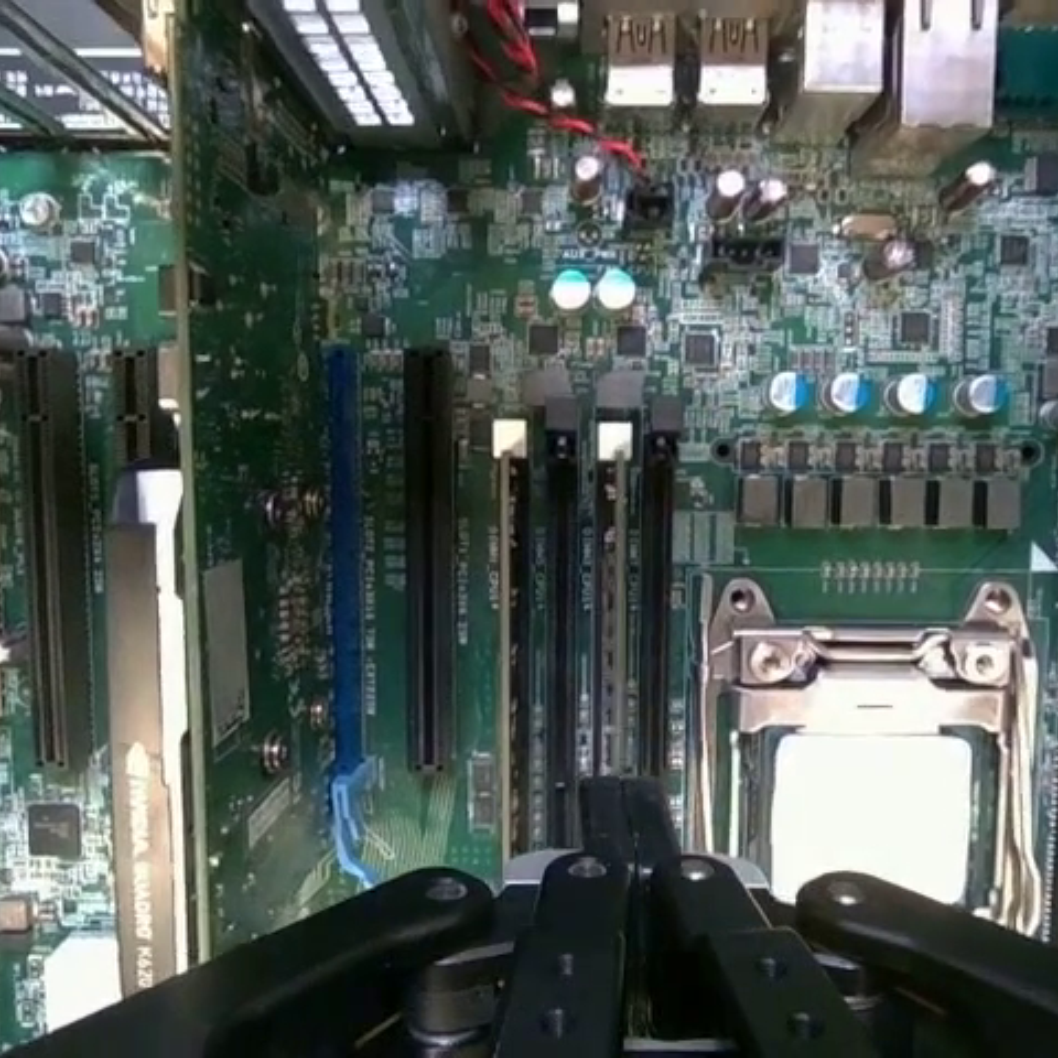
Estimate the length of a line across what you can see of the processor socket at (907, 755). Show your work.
Real size ~ 7.3 cm
Opposite edges: (698, 752), (1030, 758)
Apparent size = sqrt((1030 - 698)**2 + (758 - 752)**2) = 332 px
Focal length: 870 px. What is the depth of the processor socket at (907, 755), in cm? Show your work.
Depth = focal length * real size / apparent size = 870 * 7.3 / 332 = 19.1 cm
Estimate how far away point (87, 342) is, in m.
0.186
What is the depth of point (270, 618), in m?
0.145
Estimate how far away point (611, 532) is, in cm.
18.4
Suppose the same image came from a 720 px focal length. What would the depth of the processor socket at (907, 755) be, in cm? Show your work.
Depth = focal length * real size / apparent size = 720 * 7.3 / 332 = 15.8 cm
